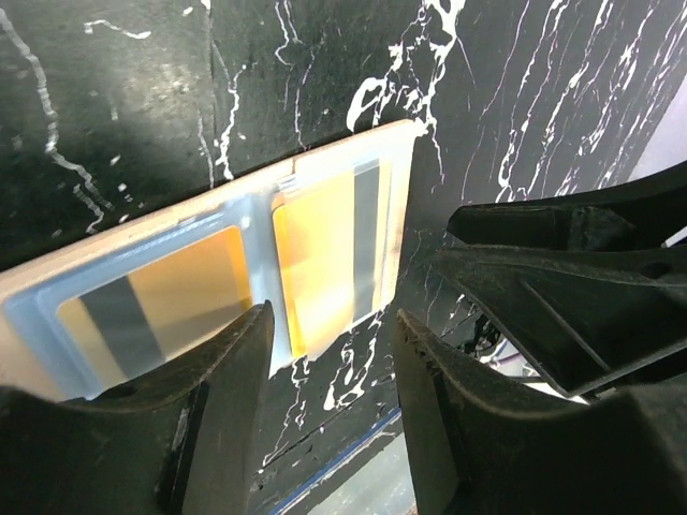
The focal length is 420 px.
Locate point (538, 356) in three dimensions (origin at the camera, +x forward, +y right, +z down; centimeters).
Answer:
(18.0, 8.7, 4.2)

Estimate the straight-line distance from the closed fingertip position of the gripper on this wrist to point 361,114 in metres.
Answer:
0.074

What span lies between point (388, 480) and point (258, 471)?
30.1 centimetres

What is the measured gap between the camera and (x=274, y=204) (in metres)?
0.142

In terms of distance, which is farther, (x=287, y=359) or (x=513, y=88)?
(x=513, y=88)

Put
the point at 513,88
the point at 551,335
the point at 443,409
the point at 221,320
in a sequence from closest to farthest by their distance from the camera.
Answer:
1. the point at 443,409
2. the point at 221,320
3. the point at 551,335
4. the point at 513,88

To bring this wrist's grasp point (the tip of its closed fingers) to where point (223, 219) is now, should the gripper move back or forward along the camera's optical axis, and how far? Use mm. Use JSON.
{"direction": "back", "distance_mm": 19}

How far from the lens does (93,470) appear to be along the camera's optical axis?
0.158ft

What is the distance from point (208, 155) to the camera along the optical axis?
12.2 cm

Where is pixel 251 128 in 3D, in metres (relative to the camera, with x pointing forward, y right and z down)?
(0.127, -0.025, -0.040)

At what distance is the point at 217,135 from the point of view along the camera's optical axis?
12.0cm

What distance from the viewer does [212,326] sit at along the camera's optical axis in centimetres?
14.9

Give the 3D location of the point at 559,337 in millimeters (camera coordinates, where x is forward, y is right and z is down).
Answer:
(178, 95, 33)

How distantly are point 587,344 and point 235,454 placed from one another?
142mm

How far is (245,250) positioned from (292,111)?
0.157ft

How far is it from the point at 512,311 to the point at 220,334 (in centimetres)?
12.7

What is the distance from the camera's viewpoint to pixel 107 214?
0.110m

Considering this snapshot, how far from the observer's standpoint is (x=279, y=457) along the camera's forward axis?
262 mm

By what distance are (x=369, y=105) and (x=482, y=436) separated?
12.8cm

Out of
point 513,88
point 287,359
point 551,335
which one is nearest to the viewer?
point 551,335

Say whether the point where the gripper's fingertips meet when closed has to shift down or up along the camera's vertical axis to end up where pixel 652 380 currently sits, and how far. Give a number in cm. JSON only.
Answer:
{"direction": "down", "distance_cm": 3.0}

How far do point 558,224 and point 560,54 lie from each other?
117 mm

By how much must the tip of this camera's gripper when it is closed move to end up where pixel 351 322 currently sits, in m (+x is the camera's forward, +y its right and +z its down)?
(0.073, 0.010, 0.014)

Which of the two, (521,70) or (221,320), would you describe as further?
(521,70)

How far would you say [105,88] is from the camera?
3.75 inches

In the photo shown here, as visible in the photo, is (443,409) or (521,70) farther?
(521,70)

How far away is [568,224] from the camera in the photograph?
0.191 m
